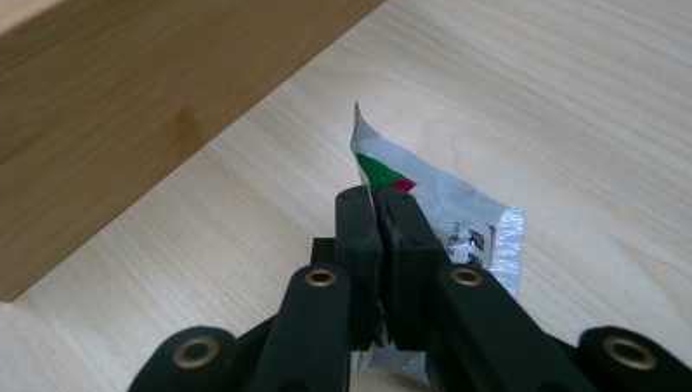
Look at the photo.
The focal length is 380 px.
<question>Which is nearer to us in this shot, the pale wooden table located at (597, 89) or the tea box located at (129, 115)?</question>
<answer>tea box</answer>
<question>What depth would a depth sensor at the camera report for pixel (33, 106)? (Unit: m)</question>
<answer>0.10</answer>
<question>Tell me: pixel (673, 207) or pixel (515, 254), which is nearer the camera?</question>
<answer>pixel (515, 254)</answer>
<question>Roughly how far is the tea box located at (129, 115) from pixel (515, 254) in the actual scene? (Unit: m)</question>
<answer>0.13</answer>
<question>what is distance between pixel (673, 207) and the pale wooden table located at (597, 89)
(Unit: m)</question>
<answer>0.06</answer>
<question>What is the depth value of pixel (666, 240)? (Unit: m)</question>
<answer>0.14</answer>
